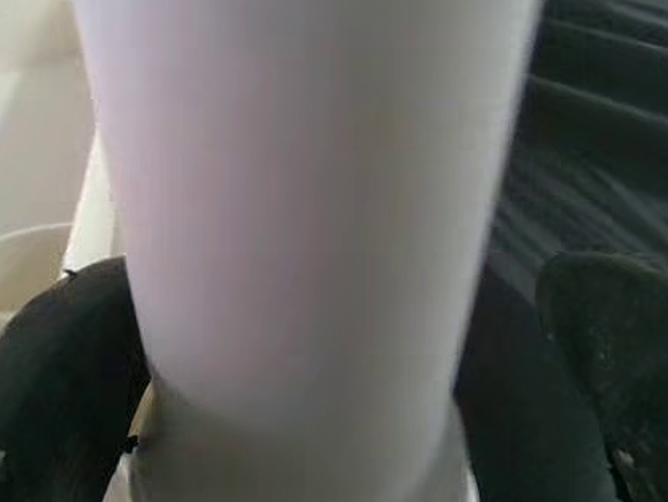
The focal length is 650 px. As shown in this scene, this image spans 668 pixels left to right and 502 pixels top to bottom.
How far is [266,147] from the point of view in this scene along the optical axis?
0.05 m

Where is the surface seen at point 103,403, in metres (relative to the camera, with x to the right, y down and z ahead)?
(-0.026, 0.017, 0.072)

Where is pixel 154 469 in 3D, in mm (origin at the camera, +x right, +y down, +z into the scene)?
(-23, 28, 83)

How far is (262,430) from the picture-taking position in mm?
72

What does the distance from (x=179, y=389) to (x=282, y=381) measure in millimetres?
14

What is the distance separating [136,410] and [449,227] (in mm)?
45

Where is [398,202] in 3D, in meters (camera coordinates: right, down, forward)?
(0.006, -0.004, 0.056)

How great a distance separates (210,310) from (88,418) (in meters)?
0.02

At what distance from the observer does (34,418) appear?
0.06m

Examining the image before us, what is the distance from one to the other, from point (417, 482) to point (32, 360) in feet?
0.16

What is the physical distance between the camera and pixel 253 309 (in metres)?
0.06

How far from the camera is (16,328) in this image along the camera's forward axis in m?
0.07

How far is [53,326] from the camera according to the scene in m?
0.07

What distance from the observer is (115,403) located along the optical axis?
0.07 m

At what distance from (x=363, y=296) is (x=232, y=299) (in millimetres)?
13

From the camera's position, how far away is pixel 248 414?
0.232ft

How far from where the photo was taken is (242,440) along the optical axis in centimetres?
7.3
